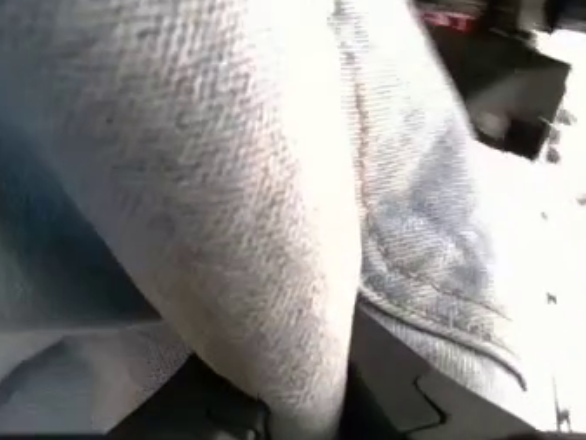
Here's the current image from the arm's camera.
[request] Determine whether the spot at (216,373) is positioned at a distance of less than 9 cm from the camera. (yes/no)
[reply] Yes
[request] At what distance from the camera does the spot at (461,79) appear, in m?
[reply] 0.219 m
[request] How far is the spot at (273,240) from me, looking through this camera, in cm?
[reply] 7.1 cm
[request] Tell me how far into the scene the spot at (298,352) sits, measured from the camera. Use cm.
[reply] 7.4 cm
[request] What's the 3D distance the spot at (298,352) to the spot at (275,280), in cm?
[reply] 1.0 cm
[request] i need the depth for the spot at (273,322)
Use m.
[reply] 0.073 m
